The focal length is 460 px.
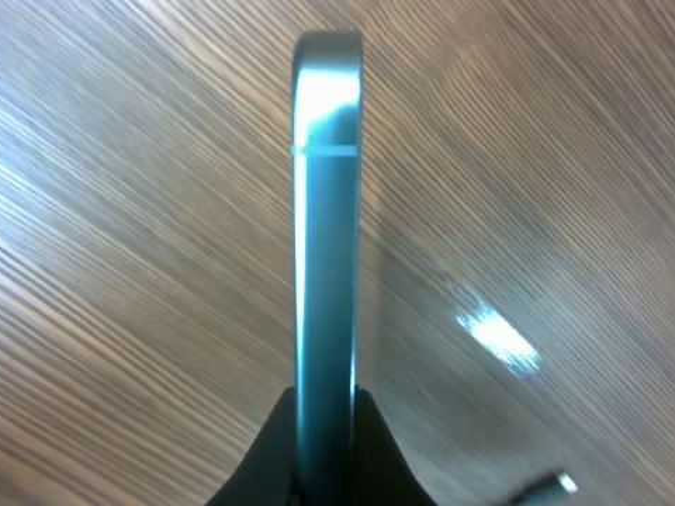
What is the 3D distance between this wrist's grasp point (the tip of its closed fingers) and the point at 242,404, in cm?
17.0

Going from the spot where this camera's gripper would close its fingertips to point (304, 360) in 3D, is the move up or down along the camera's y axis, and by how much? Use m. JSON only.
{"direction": "up", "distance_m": 0.018}

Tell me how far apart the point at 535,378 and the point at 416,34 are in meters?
0.190

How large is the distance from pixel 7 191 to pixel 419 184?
0.607 ft

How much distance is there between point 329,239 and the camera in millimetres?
63

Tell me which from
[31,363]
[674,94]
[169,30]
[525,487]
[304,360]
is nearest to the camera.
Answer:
[304,360]

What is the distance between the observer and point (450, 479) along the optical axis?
281 millimetres

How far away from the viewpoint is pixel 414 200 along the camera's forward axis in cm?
21.2

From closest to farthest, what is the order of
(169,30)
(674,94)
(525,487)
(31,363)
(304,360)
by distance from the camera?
1. (304,360)
2. (169,30)
3. (674,94)
4. (31,363)
5. (525,487)

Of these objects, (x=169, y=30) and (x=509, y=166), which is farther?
(x=509, y=166)

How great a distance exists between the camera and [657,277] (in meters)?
0.236

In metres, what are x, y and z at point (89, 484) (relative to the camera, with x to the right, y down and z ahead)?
(-0.148, 0.138, 0.266)

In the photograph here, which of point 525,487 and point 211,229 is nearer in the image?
point 211,229

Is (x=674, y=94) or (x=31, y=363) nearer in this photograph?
(x=674, y=94)

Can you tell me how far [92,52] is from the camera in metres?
0.181

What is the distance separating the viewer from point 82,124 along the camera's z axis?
190 mm

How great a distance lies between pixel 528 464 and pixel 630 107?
21.0cm

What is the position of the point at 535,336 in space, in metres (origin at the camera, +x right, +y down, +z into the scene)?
(0.105, 0.045, 0.244)

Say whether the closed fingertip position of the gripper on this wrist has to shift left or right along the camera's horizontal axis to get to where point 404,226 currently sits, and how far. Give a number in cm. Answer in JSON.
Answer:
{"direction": "right", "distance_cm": 3.4}

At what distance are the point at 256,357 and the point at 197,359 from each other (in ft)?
0.101

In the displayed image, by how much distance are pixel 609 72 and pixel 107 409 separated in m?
0.298

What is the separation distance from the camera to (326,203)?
0.062 meters

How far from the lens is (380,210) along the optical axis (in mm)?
213

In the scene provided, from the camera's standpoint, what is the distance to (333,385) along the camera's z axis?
0.219 feet

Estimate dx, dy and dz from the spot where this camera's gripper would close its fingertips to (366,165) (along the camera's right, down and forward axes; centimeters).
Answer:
(1.6, -7.3, 11.0)

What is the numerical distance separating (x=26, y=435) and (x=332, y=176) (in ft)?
0.920

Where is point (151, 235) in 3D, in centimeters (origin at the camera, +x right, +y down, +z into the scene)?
(-8.7, -0.8, 21.1)
